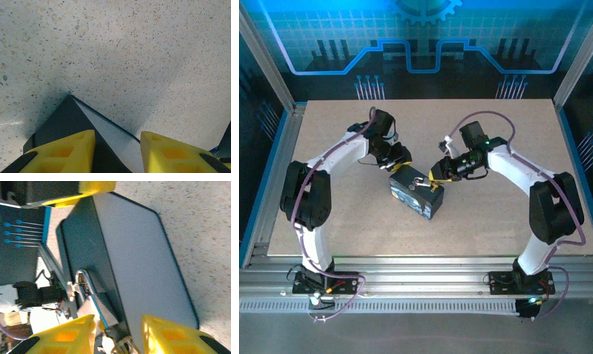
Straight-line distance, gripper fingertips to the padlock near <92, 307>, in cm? 2.7 cm.
